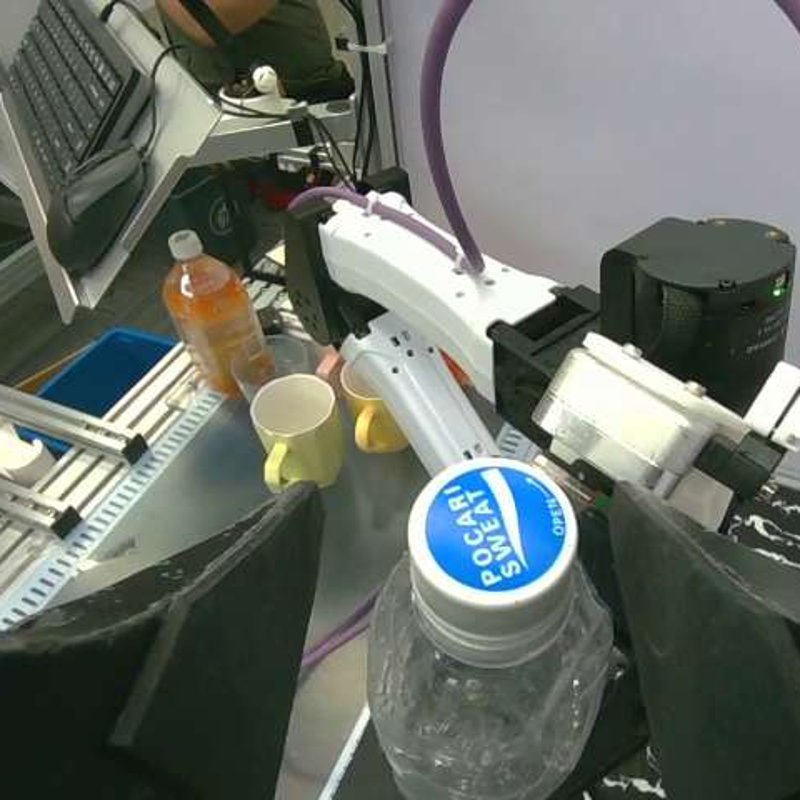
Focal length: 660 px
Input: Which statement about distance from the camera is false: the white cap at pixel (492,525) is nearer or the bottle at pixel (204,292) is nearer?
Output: The bottle is nearer
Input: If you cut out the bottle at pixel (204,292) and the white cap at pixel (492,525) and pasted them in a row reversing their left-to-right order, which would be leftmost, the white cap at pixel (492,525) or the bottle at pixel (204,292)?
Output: The white cap
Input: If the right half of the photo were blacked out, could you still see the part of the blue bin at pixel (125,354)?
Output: Yes
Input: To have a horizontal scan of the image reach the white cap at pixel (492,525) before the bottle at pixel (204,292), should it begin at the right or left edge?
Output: Right
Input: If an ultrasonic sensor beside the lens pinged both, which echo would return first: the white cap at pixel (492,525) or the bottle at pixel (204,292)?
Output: The white cap
